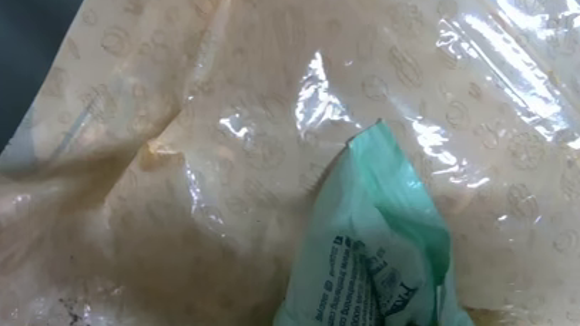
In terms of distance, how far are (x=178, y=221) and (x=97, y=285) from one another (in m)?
0.03

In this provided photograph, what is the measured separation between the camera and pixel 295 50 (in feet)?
0.32

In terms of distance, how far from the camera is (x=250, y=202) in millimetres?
102

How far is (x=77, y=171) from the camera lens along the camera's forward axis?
0.11m

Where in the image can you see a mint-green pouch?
(372, 261)

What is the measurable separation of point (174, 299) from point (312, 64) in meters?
0.06

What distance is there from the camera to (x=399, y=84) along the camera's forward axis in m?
0.09

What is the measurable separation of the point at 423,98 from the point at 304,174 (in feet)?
0.10

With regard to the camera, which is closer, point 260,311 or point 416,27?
point 416,27

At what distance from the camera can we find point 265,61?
99 millimetres

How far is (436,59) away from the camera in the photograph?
89 mm

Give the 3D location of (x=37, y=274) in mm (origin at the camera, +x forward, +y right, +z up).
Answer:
(108, -57, -25)

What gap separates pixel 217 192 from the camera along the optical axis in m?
0.10

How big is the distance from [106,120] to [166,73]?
0.68 inches

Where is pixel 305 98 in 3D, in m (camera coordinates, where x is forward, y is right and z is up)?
(0.096, 0.003, 0.013)

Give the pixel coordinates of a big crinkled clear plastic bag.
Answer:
[160, 147]

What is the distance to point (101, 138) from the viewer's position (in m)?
0.11
